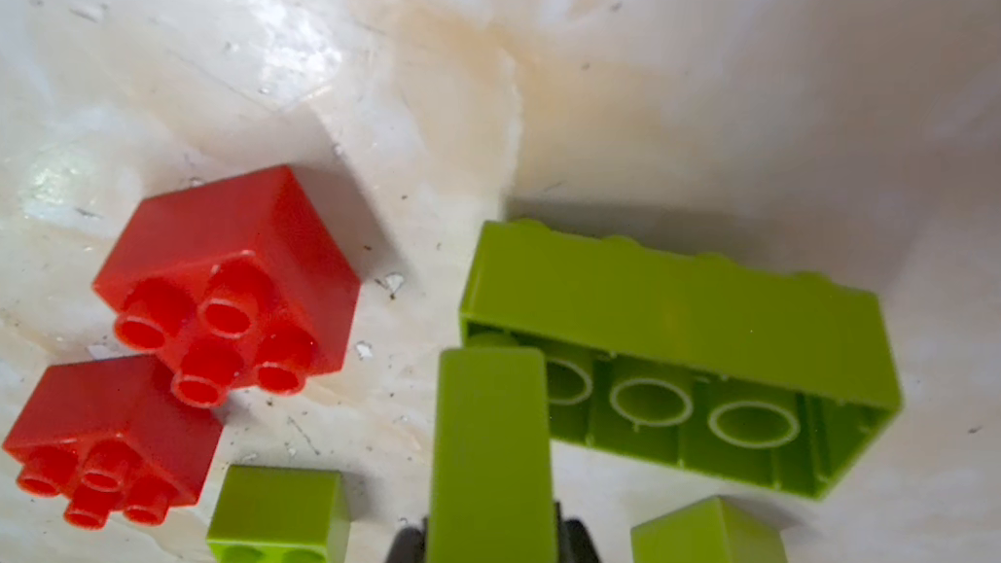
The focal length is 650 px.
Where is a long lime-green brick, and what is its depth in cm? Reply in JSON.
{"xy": [682, 314], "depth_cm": 10.2}
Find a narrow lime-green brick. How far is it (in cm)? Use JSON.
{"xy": [486, 437], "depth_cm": 8.6}
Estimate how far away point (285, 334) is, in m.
0.114
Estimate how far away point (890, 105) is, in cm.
10.1
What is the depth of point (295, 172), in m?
0.114
